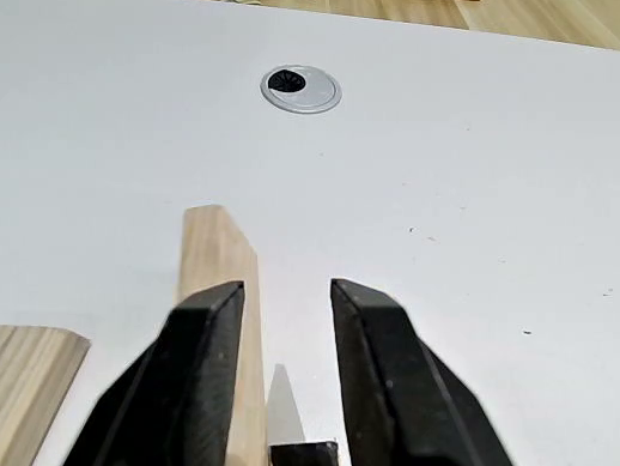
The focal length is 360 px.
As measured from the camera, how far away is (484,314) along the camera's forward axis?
170mm

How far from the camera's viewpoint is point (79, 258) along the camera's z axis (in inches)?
6.21

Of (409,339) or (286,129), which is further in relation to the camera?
(286,129)

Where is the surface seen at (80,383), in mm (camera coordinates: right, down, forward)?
(-85, 56, 125)

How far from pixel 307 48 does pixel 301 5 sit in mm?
98

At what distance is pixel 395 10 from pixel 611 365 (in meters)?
0.352

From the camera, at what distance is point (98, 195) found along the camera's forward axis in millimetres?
181

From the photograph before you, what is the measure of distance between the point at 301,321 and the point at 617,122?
11.38 inches

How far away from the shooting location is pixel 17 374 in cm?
10.4

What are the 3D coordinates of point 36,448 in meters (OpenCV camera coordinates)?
(-0.089, 0.070, 0.106)

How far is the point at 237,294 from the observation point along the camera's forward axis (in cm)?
9.1

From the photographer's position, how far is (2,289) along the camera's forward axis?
14.4cm

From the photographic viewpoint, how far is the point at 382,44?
0.312 meters

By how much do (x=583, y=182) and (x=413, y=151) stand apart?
10.6 centimetres

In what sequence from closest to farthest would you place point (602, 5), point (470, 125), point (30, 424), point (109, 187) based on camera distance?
1. point (30, 424)
2. point (109, 187)
3. point (470, 125)
4. point (602, 5)

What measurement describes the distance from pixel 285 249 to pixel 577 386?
138 mm

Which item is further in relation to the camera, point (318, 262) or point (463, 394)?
point (318, 262)

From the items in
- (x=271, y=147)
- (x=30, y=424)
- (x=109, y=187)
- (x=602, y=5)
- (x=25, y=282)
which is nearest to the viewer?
(x=30, y=424)

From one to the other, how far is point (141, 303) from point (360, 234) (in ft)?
0.360

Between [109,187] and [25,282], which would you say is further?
[109,187]

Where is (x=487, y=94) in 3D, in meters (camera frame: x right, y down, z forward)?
(0.130, -0.101, 0.286)

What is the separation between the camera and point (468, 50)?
0.324 m

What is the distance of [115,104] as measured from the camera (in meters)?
0.224
